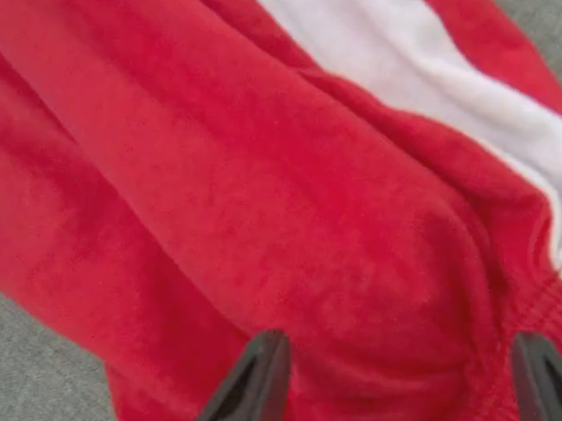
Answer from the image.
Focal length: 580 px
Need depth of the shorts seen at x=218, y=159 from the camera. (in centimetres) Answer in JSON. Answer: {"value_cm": 13.2}
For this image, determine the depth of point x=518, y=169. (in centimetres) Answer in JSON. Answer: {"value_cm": 10.9}
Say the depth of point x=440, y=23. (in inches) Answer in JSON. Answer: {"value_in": 4.8}
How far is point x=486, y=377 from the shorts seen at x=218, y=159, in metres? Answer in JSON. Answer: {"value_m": 0.073}
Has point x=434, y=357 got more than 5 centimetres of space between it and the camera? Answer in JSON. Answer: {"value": true}
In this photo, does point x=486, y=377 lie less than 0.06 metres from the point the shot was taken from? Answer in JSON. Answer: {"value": false}
